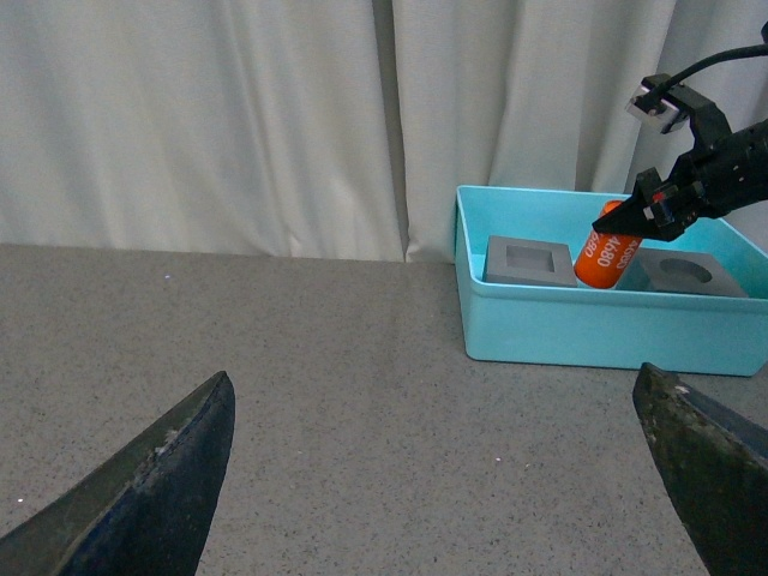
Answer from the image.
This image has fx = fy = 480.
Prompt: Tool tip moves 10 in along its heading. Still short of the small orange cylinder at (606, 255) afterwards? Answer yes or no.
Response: Yes

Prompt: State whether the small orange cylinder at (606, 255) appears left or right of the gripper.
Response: Pretty sure it's right.

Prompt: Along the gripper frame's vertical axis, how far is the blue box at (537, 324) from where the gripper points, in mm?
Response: The up/down offset of the blue box at (537, 324) from the tool axis, in the gripper's own frame, is 191 mm down.

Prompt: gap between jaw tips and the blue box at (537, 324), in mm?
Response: 390 mm away.

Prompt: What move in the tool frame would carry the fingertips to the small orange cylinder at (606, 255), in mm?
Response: Go 218 mm right, 140 mm down and 361 mm forward.

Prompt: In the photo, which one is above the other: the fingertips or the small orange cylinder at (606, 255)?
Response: The small orange cylinder at (606, 255) appears above the fingertips in the photo.

